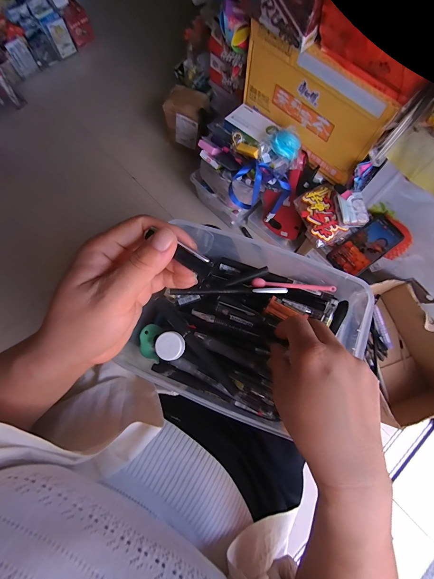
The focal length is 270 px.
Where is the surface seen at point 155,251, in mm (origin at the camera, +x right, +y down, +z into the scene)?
(-40, -25, 173)

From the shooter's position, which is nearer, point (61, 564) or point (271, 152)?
point (61, 564)

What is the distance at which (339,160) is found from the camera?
23.51 inches

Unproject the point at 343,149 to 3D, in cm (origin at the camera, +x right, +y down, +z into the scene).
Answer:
(27.0, -30.0, 57.1)

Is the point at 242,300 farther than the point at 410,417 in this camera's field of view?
No

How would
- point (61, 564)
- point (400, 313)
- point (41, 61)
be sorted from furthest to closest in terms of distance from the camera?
point (41, 61), point (400, 313), point (61, 564)

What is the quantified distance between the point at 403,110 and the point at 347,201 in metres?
0.189

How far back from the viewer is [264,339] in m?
0.295

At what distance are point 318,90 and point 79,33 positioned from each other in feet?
3.499

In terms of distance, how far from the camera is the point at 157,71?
4.451 feet

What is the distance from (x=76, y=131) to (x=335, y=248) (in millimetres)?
1274

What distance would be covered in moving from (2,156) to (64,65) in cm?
43.5

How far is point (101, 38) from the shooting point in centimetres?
108.9

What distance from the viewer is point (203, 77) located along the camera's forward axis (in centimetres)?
79.7

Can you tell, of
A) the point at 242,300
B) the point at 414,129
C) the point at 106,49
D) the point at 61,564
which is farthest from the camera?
the point at 106,49

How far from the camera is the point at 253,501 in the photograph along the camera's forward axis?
0.913ft

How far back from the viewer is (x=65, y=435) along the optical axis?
10.22 inches

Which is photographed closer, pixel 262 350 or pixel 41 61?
pixel 262 350

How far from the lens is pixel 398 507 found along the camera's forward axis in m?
0.691

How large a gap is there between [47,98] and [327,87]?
1.088 meters

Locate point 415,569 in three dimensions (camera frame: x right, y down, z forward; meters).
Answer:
(0.471, 0.664, 0.635)

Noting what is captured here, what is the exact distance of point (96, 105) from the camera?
1.244 m

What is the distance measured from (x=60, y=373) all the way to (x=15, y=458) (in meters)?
0.068
